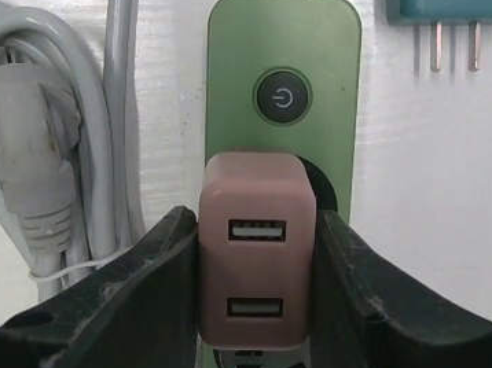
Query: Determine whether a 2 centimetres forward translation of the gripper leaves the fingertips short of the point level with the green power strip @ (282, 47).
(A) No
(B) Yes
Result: B
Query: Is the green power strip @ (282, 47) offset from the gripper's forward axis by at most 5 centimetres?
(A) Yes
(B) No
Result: A
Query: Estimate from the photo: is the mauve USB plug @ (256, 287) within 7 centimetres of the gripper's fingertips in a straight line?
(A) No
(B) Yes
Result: B
